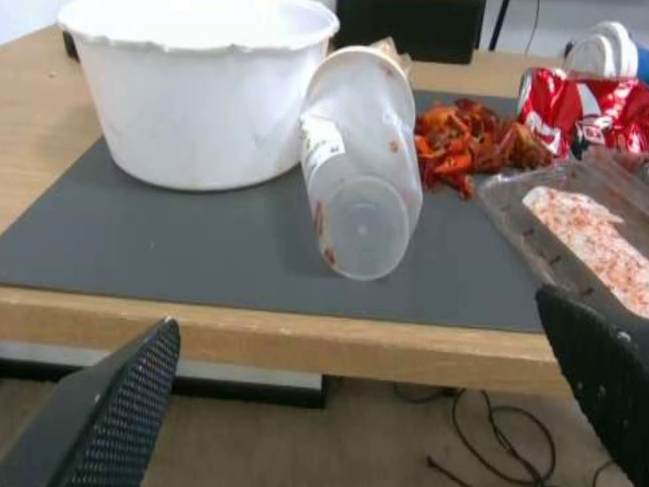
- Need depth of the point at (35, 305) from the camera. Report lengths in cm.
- Estimated at 25.3 centimeters.
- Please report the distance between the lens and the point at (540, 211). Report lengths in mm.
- It's about 329 millimeters away.
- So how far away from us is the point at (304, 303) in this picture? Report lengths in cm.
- Depth: 26.4 centimeters.
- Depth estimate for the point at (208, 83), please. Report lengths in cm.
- Around 30.8 centimeters.
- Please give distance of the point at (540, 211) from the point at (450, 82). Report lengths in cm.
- Somewhere around 35.2 centimeters.
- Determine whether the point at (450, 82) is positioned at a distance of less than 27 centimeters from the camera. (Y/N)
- N
